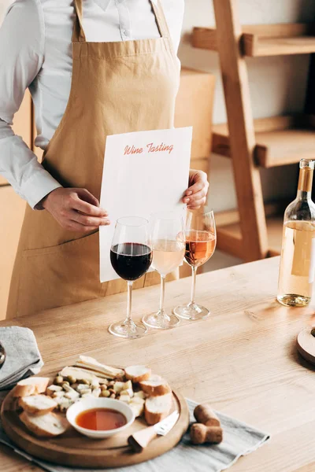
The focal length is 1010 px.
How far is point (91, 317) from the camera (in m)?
1.92
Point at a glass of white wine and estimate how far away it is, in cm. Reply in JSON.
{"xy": [166, 260], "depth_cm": 185.8}
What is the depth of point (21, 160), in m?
2.14
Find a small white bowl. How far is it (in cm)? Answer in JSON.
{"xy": [99, 404], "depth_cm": 153.6}
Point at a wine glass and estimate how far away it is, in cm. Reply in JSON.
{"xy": [131, 265], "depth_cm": 179.8}
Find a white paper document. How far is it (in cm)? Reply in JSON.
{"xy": [142, 179], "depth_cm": 201.2}
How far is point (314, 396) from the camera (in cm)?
167.3
